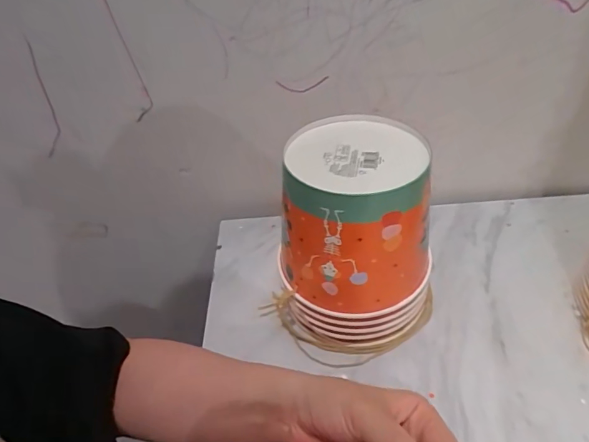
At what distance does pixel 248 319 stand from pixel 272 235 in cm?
13.7

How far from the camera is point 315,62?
19.23 inches

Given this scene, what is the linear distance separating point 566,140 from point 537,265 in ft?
0.554

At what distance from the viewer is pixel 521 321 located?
0.456 m

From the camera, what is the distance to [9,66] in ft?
1.675

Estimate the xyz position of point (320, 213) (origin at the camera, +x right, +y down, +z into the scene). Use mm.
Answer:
(22, -6, 360)

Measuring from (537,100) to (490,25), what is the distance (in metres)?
0.107

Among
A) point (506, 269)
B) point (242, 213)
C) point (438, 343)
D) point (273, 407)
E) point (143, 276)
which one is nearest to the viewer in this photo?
point (273, 407)

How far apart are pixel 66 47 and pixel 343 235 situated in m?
0.385

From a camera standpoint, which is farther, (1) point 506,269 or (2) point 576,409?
(1) point 506,269

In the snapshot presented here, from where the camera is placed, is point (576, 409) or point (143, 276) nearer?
point (576, 409)

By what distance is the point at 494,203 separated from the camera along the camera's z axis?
0.591 m

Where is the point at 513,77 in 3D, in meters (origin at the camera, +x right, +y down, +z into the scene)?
(0.246, -0.161, 0.487)

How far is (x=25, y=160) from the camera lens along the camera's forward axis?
0.594m

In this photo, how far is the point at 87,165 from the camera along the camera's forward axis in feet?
1.950

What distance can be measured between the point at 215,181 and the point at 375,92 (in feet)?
0.808

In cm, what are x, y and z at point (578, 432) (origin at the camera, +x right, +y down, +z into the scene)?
(24.4, 18.2, 37.3)

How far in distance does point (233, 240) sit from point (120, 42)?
272 mm

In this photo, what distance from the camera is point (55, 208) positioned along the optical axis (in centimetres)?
65.2

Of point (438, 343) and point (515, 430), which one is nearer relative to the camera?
point (515, 430)

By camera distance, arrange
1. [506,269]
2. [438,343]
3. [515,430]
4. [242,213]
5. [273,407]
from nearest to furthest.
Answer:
[273,407]
[515,430]
[438,343]
[506,269]
[242,213]

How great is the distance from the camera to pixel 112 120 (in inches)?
21.55

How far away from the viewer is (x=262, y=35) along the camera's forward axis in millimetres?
469
